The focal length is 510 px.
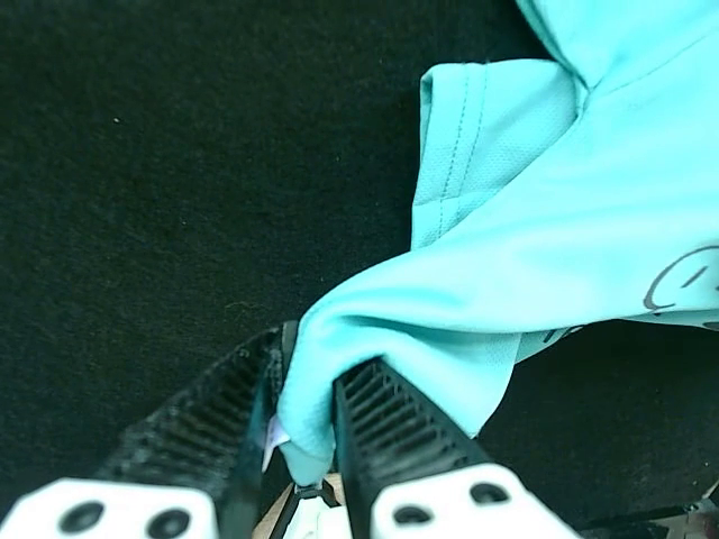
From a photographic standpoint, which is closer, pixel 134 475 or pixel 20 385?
pixel 134 475

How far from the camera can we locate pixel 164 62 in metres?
0.18

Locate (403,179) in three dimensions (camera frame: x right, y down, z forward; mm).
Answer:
(21, -30, 187)

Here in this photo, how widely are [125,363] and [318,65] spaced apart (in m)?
0.14

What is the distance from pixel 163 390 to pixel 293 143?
0.380ft

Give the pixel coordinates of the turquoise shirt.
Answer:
[540, 226]

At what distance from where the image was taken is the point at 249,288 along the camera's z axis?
0.20 m

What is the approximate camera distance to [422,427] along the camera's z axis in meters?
0.09

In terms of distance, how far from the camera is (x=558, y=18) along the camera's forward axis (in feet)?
0.52

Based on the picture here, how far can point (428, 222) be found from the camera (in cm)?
16.5

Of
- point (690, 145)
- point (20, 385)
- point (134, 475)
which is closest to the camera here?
point (134, 475)

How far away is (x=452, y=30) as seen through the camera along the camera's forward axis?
0.17 meters

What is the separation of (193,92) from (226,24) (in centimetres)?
2.5

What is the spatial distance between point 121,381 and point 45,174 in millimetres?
87

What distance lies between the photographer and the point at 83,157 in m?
0.18

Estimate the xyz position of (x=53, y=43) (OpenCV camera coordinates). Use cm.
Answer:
(-10.0, -7.4, 17.5)

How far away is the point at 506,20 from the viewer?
17.1cm

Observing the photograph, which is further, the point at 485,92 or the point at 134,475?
the point at 485,92
